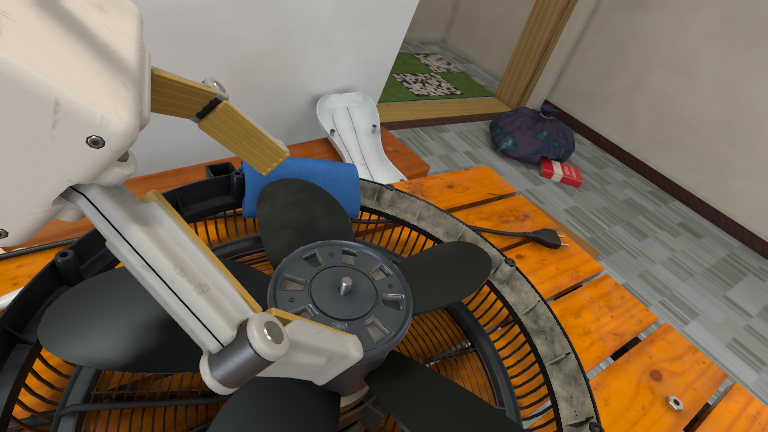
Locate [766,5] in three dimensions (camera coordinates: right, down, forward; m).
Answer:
(1.955, -1.076, 2.042)

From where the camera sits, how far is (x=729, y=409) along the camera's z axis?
47.1 cm

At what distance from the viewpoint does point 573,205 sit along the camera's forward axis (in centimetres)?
217.2

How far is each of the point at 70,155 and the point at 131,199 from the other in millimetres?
24

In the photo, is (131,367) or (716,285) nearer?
(131,367)

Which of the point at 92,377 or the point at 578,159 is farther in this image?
the point at 578,159

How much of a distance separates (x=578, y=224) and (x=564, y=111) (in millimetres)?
1348

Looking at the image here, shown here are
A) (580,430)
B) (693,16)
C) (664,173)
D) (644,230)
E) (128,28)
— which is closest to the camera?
(128,28)

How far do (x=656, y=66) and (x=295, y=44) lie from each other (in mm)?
2424

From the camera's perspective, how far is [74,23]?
11.7cm

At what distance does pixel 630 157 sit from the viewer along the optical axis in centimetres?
270.7

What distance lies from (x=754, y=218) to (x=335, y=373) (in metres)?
2.95

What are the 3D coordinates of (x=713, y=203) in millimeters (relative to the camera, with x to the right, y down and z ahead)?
(1970, -75, 2388)

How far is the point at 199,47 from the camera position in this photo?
92.4 centimetres

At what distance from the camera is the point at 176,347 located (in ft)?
0.91

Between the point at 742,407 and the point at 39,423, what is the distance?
712 mm

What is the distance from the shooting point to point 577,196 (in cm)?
225.8

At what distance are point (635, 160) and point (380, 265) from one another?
9.667 ft

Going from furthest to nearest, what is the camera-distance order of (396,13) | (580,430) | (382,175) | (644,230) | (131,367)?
1. (644,230)
2. (396,13)
3. (382,175)
4. (580,430)
5. (131,367)

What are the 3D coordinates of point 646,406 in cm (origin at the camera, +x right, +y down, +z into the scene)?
(29.3, 21.3, 44.6)

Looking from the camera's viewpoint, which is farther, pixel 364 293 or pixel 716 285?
pixel 716 285

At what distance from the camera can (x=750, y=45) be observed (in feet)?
6.96

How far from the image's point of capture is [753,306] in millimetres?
1870
